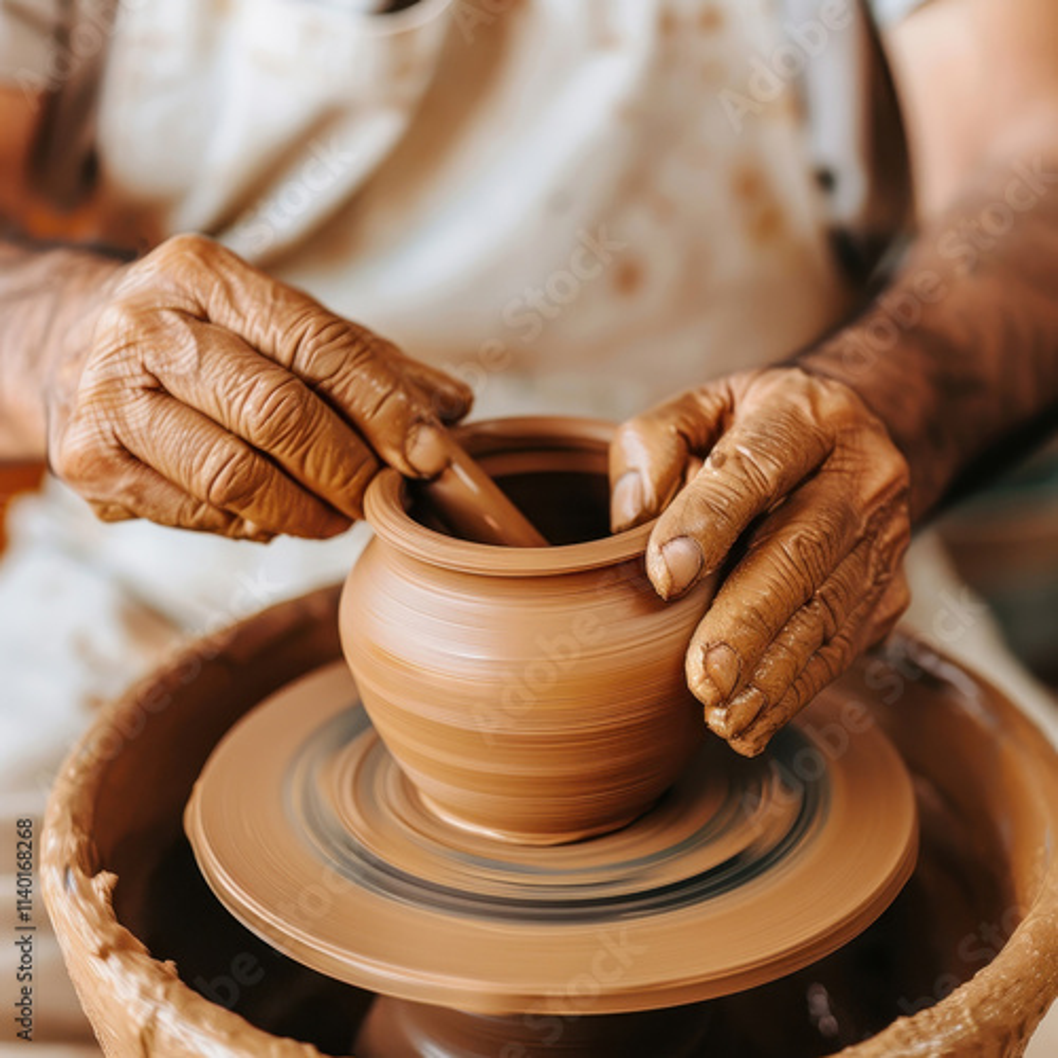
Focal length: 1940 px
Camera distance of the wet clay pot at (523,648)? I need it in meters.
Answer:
It's 0.600 m away.
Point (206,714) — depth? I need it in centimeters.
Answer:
About 72.9 cm from the camera.
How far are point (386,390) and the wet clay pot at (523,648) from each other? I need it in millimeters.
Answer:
Straight line: 107 mm.
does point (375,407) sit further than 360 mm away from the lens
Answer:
yes
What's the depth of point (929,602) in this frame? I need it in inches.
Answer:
Around 34.2 in.
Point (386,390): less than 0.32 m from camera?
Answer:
no
